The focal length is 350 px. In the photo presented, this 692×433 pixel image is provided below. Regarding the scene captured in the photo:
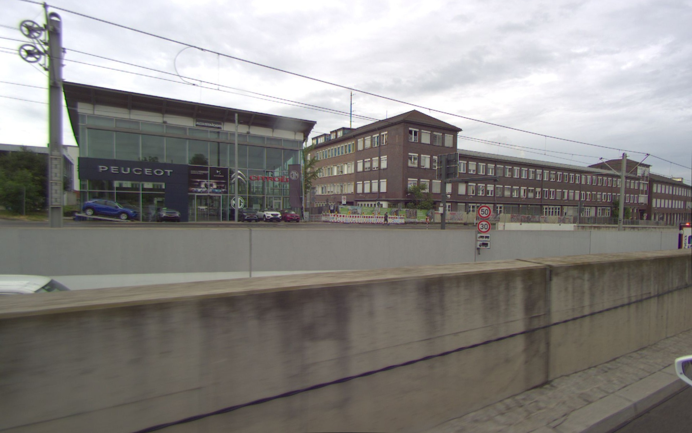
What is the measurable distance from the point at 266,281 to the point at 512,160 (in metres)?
71.7

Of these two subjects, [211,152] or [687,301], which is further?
[211,152]

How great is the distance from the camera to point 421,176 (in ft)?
190

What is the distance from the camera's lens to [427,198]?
5494 centimetres

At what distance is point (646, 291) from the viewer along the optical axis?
4.04 meters

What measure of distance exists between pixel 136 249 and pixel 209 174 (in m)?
32.8

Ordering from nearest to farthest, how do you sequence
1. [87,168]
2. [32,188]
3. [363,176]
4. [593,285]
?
[593,285] < [32,188] < [87,168] < [363,176]

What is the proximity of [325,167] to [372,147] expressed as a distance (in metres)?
18.2

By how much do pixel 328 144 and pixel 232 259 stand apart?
2674 inches

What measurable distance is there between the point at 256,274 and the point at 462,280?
31.2ft

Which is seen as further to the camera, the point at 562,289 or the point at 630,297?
the point at 630,297

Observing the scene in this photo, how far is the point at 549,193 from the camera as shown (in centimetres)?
7983

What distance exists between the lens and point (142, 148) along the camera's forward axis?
120 ft

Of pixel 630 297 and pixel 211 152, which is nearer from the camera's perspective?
pixel 630 297

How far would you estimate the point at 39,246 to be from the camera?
27.8 ft

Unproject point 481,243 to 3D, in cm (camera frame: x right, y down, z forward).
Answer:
(609, 105, 1629)

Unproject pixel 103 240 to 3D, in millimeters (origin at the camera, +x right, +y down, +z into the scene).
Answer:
(-6322, 519, 9155)

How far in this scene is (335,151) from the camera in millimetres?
74265

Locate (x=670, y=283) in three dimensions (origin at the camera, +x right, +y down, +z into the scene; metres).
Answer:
(3.98, 0.76, 4.38)

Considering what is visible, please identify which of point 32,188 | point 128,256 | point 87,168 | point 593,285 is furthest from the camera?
point 87,168

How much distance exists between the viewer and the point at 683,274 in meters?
4.59

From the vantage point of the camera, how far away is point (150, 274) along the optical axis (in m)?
9.70

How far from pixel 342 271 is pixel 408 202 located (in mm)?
42626
